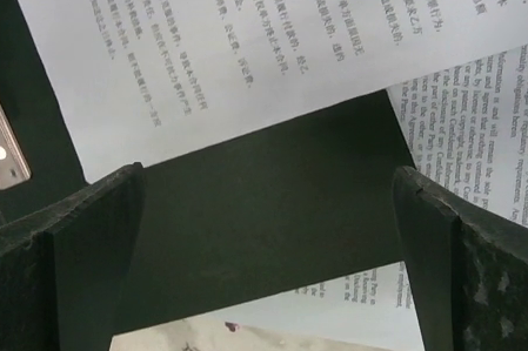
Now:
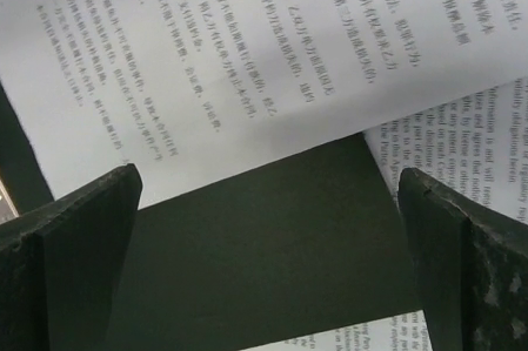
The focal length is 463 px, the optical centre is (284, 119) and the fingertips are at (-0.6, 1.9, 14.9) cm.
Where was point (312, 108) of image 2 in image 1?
[341, 67]
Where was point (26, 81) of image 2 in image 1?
[55, 33]
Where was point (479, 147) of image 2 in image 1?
[487, 105]
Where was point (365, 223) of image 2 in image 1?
[382, 174]
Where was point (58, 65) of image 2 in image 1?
[93, 17]
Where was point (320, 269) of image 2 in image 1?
[336, 218]
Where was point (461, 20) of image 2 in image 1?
out of view
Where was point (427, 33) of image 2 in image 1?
[450, 2]
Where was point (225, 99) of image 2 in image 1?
[261, 56]
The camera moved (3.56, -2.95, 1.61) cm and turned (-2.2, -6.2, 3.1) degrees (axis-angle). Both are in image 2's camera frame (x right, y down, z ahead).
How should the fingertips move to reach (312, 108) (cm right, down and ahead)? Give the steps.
Match in image 1: (341, 67)
Lens distortion: small
Corrected for the turn = (341, 67) rotated by (2.2, 6.2, -3.1) degrees = (390, 43)
Parallax in x = 390 - 312 = 78 px
Pixels from centre = 390 - 284 = 106 px
Depth = (focal length * move right - pixels from centre * move ahead) / parallax = (463 * 3.56 - 106 * 1.61) / 78 = (1648.28 - 170.66) / 78 = 1477.62 / 78 = 18.9 cm
Right of the camera = (x - centre x) * depth / focal length = (312 - 284) * 18.9 / 463 = 1.1 cm
Down from the camera = (y - centre y) * depth / focal length = (108 - 119) * 18.9 / 463 = -0.4 cm
Offset = (right, down, depth) - fingertips = (1.1, -0.4, 18.9) - (-0.6, 1.9, 14.9) = (1.7, -2.3, 4.0) cm
Between the fingers? no
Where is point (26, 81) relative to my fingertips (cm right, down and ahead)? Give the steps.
Match in image 1: (55, 33)
Lens distortion: small
Corrected for the turn = (55, 33) rotated by (2.2, 6.2, -3.1) degrees = (108, 30)
Parallax in x = 108 - 26 = 82 px
Pixels from centre = 108 - 284 = -176 px
Depth = (focal length * move right - pixels from centre * move ahead) / parallax = (463 * 3.56 - (-176) * 1.61) / 82 = (1648.28 - (-283.36)) / 82 = 1931.64 / 82 = 23.6 cm
Right of the camera ≈ -13.4 cm
Down from the camera ≈ -2.0 cm
Offset = (right, down, depth) - fingertips = (-13.4, -2.0, 23.6) - (-0.6, 1.9, 14.9) = (-12.8, -3.9, 8.7) cm
Between the fingers? no
